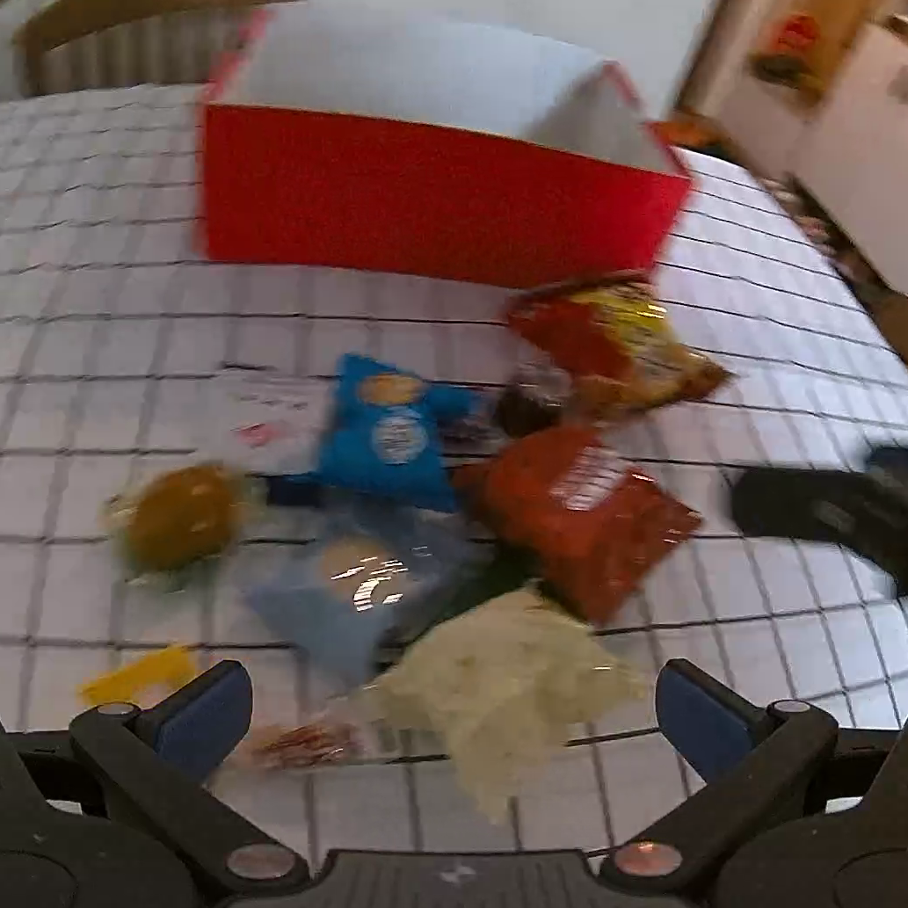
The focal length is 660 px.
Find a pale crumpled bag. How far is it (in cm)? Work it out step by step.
Location: (507, 689)
Edge pixels: (445, 748), (581, 621)
Size in the image = √((581 - 445)² + (748 - 621)²) = 186 px
True size ≈ 6.4 cm
Distance from the camera = focal length × true size / size in the image = 660 × 6.4 / 186 = 22.7 cm
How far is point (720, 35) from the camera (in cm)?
231.2
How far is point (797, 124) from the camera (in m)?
2.12
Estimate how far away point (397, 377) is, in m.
0.28
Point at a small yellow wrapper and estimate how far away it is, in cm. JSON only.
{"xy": [138, 672], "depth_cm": 20.8}
